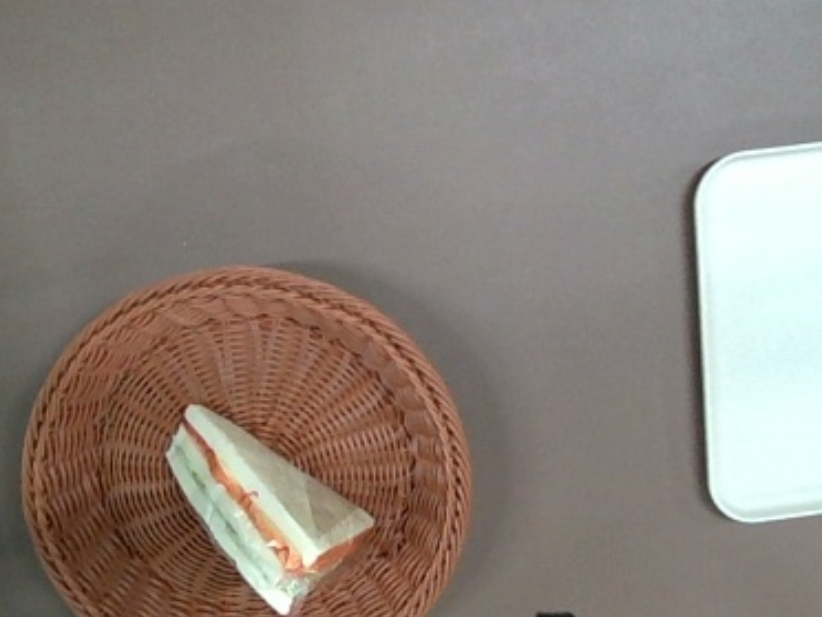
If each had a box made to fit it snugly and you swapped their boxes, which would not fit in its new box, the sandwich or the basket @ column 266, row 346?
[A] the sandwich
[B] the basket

B

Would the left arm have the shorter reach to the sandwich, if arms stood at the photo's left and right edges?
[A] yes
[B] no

A

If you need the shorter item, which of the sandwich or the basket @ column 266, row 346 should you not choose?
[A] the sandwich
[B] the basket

B

